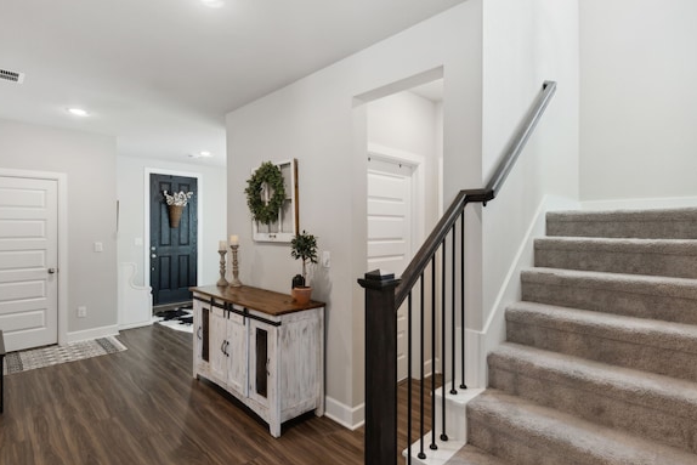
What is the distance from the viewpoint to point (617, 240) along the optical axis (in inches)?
86.4

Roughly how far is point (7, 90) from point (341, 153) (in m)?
3.12

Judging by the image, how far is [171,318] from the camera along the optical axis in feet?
18.8

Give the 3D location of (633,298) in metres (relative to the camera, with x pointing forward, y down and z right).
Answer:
(1.91, 0.33, 1.41)

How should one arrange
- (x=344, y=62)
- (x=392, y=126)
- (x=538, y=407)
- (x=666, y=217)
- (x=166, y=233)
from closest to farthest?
1. (x=538, y=407)
2. (x=666, y=217)
3. (x=344, y=62)
4. (x=392, y=126)
5. (x=166, y=233)

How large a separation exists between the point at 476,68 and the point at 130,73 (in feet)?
8.60

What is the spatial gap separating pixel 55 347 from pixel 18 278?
0.91 metres

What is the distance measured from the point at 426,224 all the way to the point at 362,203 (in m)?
1.25

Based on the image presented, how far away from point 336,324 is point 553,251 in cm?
154

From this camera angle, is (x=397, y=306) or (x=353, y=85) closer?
(x=397, y=306)

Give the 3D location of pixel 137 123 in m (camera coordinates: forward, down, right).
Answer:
(4.28, -1.27, -2.46)

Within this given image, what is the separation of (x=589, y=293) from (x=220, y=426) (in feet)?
8.26

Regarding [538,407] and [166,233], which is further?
[166,233]

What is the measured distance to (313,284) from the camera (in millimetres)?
2968

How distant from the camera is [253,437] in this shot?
249 centimetres

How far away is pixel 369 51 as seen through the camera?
8.48ft

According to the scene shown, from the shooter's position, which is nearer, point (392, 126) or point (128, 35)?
point (128, 35)

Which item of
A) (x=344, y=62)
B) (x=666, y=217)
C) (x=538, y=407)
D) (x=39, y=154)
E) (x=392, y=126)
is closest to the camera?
(x=538, y=407)

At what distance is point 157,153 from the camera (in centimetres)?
594

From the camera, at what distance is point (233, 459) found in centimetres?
224

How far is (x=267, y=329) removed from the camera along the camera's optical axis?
8.49ft

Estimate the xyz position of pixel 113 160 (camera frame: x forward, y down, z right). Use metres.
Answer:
(4.85, -0.95, -3.12)

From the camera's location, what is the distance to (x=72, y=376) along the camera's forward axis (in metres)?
3.45
